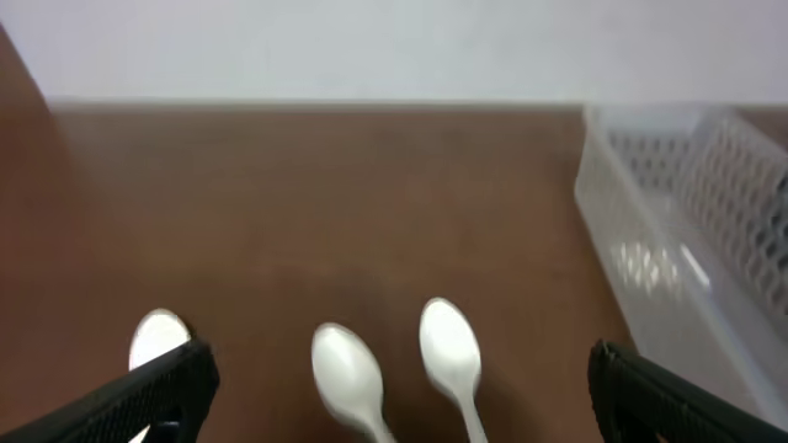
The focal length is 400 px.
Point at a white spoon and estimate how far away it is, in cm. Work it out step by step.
Pixel: (447, 339)
Edge pixels: (429, 376), (480, 366)
Size in pixels = sqrt((480 - 429)^2 + (376 - 366)^2) = 52 px
True size ≈ 3.4 cm
Distance from the camera = focal length * true size / size in pixels = 400 * 3.4 / 52 = 26.2 cm
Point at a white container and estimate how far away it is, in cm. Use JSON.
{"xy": [682, 183], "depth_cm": 39.1}
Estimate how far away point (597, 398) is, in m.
0.09
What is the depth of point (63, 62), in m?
0.57
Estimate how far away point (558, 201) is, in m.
0.41
